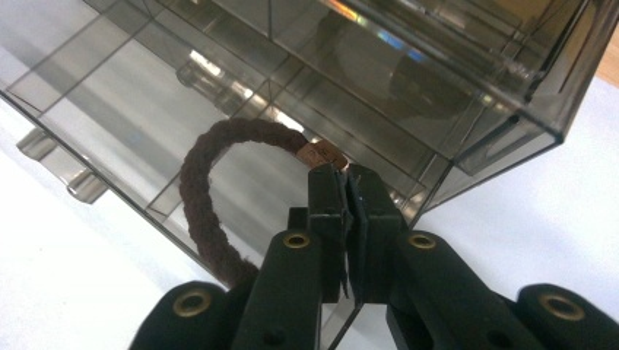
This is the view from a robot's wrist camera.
* **the surface at (x=191, y=79) depth from viewpoint:** 183 mm.
* **extra depth of the surface at (x=81, y=115) over the surface at (x=575, y=73):** 97 mm.
* **depth of the surface at (x=174, y=129):** 171 mm.
* **deeper of the surface at (x=101, y=323) and the surface at (x=475, y=166):** The surface at (x=101, y=323).
* **lens-to-surface at (x=574, y=175) distance:** 183 mm.
* **line length the surface at (x=475, y=166) to the surface at (x=574, y=175):** 141 mm.
